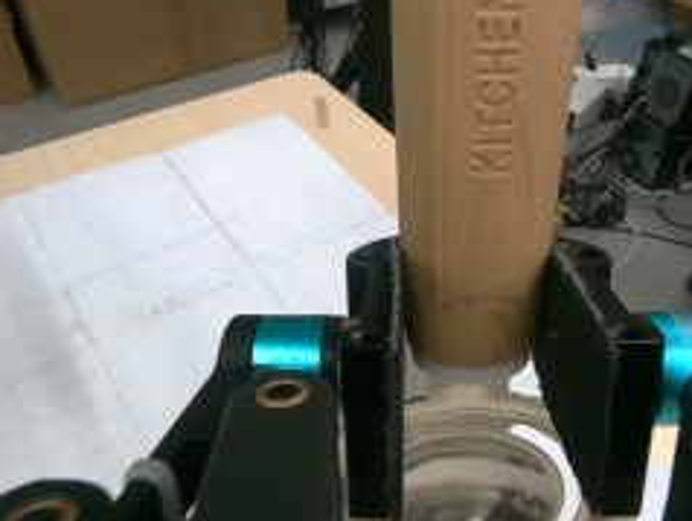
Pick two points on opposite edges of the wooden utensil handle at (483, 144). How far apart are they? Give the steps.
Real size ≈ 2.3 cm
Endpoints: (399, 144), (562, 144)
Apparent size = 562 − 399 = 163 px
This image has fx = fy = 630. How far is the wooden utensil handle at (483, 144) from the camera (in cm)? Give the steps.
Depth = focal length × real size ÷ apparent size = 630 × 2.3 ÷ 163 = 8.9 cm
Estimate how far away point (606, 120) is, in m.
1.86
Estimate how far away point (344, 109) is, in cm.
70.2
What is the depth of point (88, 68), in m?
1.73
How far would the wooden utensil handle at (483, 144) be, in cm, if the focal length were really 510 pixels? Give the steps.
Depth = focal length × real size ÷ apparent size = 510 × 2.3 ÷ 163 = 7.2 cm
